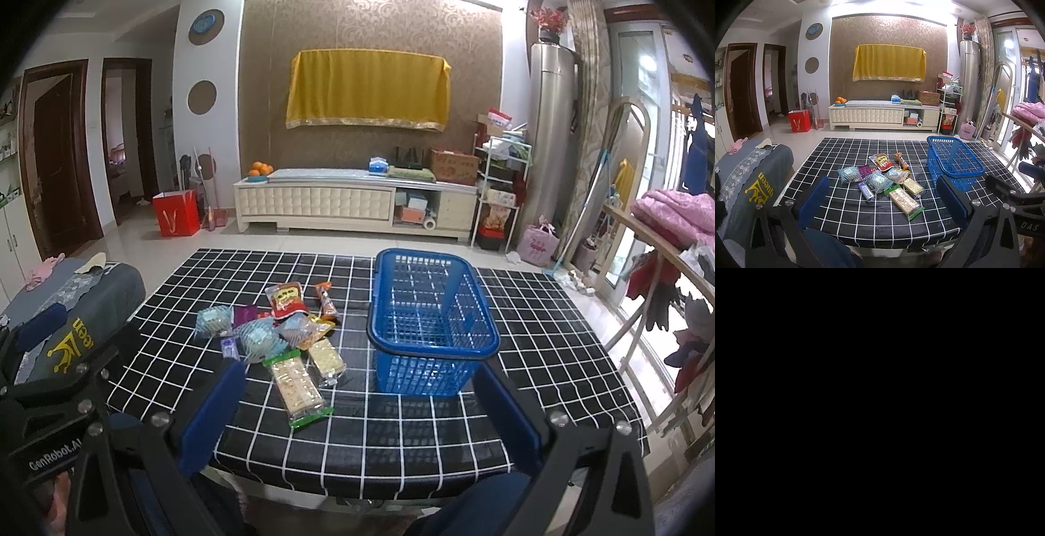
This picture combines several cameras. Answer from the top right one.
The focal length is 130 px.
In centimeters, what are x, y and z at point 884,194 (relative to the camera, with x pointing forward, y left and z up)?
(40.9, -0.9, -19.4)

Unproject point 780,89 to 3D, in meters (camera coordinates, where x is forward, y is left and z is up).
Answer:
(2.521, 2.903, 1.405)

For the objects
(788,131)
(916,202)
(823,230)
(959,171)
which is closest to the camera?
(823,230)

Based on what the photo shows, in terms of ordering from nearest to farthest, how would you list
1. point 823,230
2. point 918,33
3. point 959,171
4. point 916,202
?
point 823,230
point 916,202
point 959,171
point 918,33

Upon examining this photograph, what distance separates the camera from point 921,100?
1.833m

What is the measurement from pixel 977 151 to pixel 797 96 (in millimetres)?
3683

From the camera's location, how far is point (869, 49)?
64.48 inches

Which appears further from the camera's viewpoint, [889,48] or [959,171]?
[889,48]

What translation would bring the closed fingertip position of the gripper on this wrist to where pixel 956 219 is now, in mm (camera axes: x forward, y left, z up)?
(-64, -55, -25)

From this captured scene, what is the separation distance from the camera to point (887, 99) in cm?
208.2

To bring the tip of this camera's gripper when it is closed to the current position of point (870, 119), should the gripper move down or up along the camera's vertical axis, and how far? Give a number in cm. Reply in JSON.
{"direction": "up", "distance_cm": 31.7}

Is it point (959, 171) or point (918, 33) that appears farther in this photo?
point (918, 33)

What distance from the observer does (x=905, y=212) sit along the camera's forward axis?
33.4cm

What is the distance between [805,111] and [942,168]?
205.2 centimetres

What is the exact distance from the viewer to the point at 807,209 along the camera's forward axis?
68 mm

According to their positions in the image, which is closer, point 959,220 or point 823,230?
point 959,220

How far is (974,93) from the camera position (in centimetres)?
160.3

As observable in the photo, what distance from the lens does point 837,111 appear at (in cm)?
181.3

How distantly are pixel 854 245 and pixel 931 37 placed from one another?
2612 mm

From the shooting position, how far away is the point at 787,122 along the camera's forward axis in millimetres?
2326

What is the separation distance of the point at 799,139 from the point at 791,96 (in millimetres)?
1939

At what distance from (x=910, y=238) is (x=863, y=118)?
5.739ft

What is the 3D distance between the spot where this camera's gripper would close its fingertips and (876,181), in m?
0.313

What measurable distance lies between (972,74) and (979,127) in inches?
36.04

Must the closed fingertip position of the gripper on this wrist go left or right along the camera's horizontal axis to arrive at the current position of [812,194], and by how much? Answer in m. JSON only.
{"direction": "left", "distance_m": 0.052}

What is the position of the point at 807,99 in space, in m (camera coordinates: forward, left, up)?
(1.946, 1.363, 0.701)

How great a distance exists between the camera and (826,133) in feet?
5.990
